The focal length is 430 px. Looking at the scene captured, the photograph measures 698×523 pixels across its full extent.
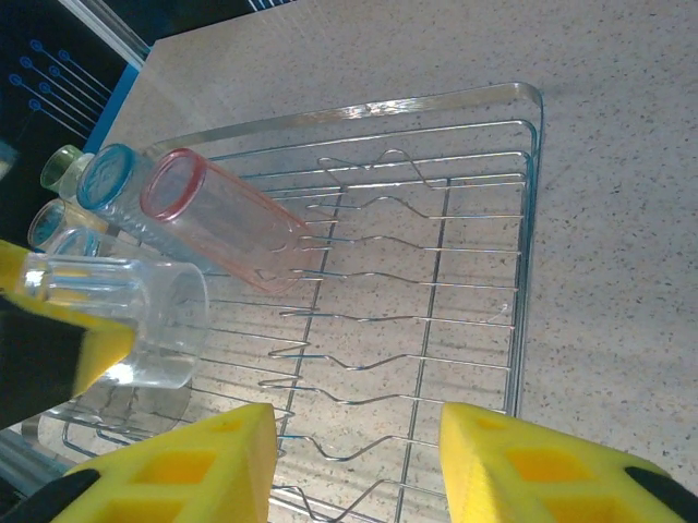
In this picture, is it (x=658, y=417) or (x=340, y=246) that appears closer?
(x=658, y=417)

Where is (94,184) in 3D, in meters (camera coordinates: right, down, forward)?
(-0.224, -0.071, 0.371)

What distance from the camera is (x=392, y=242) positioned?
0.41m

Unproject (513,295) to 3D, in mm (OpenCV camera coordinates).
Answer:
(130, 24, 340)

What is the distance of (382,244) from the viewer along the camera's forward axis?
1.354ft

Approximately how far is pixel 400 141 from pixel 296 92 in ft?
0.65

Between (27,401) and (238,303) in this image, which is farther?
(238,303)

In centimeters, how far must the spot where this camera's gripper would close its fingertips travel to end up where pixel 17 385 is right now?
18.8

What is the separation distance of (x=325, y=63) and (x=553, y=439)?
577 mm

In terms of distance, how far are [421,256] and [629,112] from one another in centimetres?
21.1

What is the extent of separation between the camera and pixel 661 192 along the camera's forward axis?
0.32 m

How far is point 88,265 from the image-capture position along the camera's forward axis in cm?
24.1

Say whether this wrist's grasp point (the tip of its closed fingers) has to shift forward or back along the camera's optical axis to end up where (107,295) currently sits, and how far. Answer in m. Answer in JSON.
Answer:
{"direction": "forward", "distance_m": 0.145}

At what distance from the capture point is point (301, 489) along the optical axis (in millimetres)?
352

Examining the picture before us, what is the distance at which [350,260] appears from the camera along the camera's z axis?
1.380 feet

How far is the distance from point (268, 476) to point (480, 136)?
39.2 cm

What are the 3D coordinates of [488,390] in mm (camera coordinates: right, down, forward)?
(103, 94, 320)

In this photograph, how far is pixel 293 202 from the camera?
487 millimetres

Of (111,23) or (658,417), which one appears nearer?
(658,417)

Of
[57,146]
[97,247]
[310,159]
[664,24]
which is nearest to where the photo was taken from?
[97,247]

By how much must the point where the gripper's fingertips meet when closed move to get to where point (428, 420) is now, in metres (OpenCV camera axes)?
(0.059, 0.085, 0.238)

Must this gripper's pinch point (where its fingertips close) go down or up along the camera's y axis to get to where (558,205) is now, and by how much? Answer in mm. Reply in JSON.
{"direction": "up", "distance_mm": 85}

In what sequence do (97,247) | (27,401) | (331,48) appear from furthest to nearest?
(331,48)
(97,247)
(27,401)

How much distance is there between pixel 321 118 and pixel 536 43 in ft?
0.81

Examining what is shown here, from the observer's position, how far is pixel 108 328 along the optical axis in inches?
9.03

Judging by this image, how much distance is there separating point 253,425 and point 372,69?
0.52 m

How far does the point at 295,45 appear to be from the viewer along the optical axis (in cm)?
61.1
